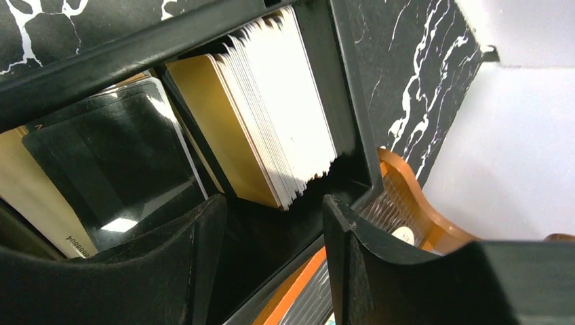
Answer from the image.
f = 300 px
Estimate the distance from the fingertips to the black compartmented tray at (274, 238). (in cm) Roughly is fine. about 2cm
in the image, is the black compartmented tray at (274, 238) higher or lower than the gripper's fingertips lower
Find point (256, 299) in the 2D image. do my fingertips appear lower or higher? higher
